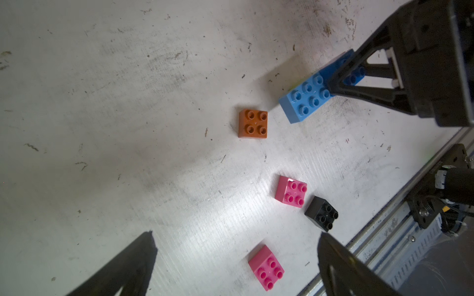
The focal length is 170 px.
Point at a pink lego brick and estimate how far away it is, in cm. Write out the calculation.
Pixel: (267, 269)
Edges: (255, 275), (277, 260)
Size in the image = √((277 - 255)² + (275 - 260)²) = 27 px
Physical size ≈ 3.1 cm
Depth = focal length · physical size / size in the image = 170 · 3.1 / 27 = 19.5 cm
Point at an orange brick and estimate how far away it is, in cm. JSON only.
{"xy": [252, 118], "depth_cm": 19.4}
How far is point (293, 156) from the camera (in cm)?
23.7
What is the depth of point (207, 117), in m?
0.202
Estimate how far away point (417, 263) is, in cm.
30.6
